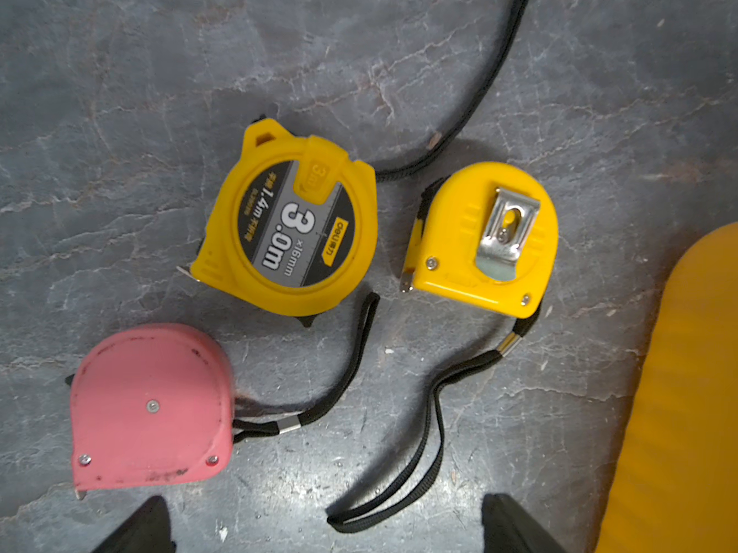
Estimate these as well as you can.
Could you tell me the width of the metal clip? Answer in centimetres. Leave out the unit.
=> 1.7
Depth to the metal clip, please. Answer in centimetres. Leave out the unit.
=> 14.4
